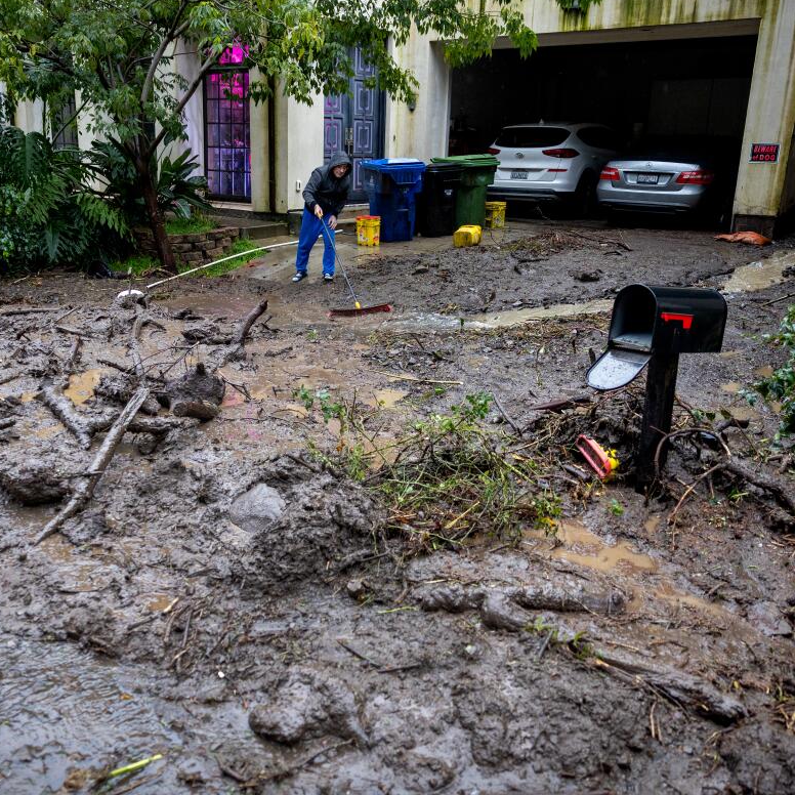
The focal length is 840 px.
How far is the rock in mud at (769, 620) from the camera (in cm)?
353.1
